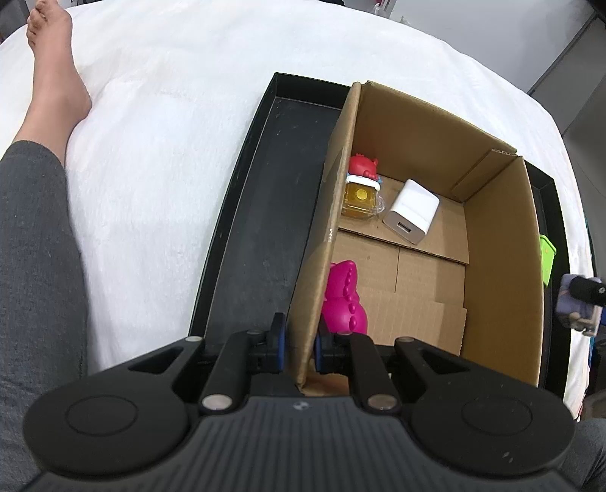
Q: depth check: the open cardboard box at (504, 273) vs the white bedcover at (159, 125), which is farther
a: the white bedcover
b: the open cardboard box
A: a
Q: Estimate the true distance between the white bedcover at (159, 125) and the open cardboard box at (504, 273).
a: 125.7 centimeters
b: 66.1 centimeters
c: 18.3 centimeters
d: 34.7 centimeters
A: d
Q: How far is the spot at pixel (167, 98) from where the picture was taken?
a: 17.5 centimeters
b: 26.6 centimeters
A: b
Q: From the camera, how far is the spot at pixel (399, 362)?
a: 31.7 centimeters
b: 16.4 centimeters
c: 61.2 centimeters
d: 8.5 centimeters
A: d
